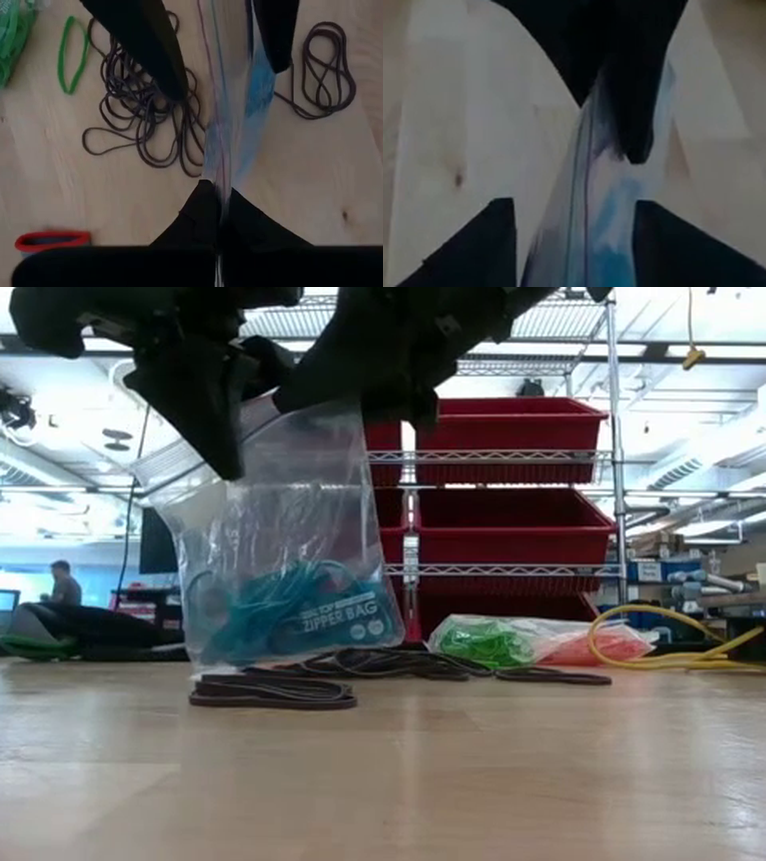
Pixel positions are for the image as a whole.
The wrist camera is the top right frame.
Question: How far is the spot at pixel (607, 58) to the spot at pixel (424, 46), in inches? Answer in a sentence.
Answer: The direct distance between the spot at pixel (607, 58) and the spot at pixel (424, 46) works out to 10.2 inches.

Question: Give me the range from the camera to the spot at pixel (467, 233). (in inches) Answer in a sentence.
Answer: From where the picture was taken, the spot at pixel (467, 233) is about 3.4 inches away.

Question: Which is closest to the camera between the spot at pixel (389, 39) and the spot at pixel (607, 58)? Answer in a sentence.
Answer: The spot at pixel (389, 39) and the spot at pixel (607, 58) differ in depth, and the closer of them is the spot at pixel (607, 58).

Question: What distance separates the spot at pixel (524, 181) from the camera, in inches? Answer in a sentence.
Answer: The estimated depth of the spot at pixel (524, 181) from the camera is 11.6 inches.

